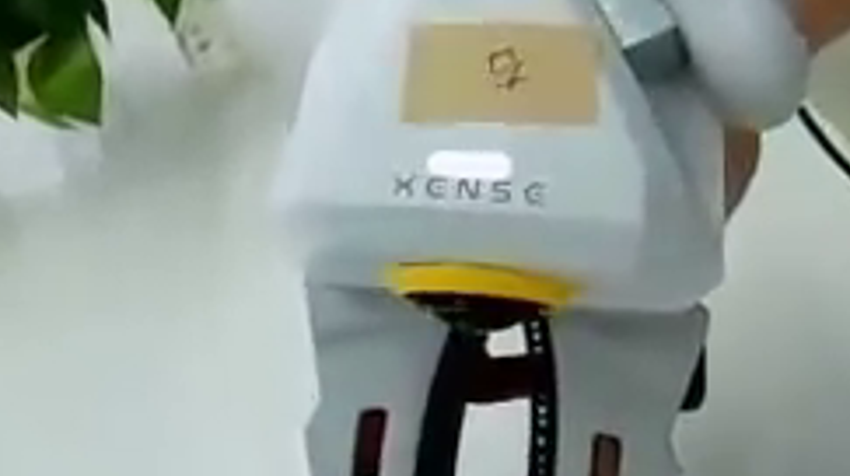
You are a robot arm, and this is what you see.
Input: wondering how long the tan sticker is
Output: 2.5cm
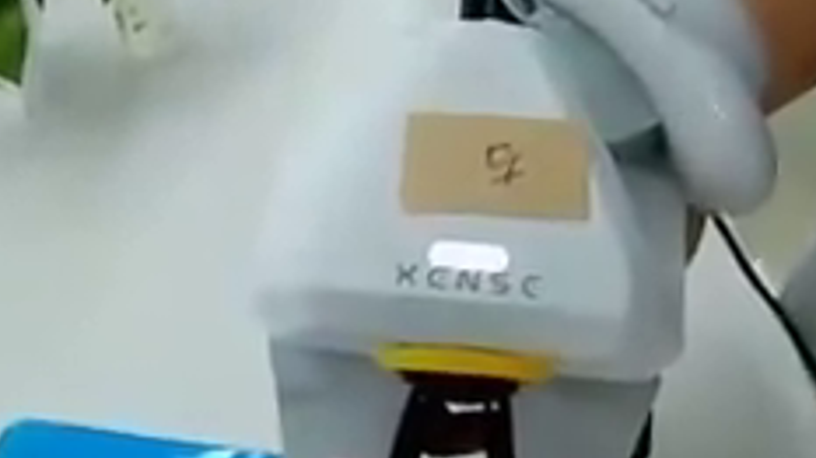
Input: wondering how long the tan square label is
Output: 2.6cm
